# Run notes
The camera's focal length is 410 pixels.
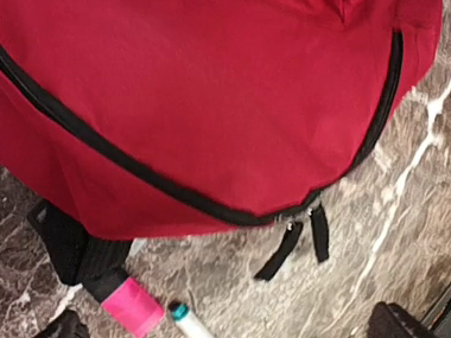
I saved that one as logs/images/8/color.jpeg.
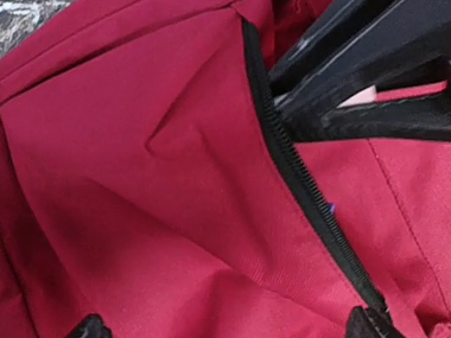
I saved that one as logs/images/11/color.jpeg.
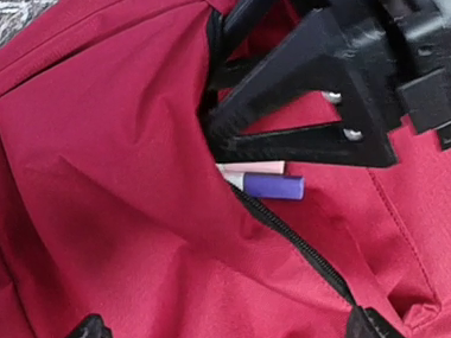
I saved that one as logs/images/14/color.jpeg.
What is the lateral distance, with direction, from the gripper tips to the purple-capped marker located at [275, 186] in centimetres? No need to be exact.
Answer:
2 to the right
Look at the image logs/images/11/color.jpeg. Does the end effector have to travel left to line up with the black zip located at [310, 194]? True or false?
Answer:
false
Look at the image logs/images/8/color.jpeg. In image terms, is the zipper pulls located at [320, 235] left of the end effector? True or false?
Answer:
false
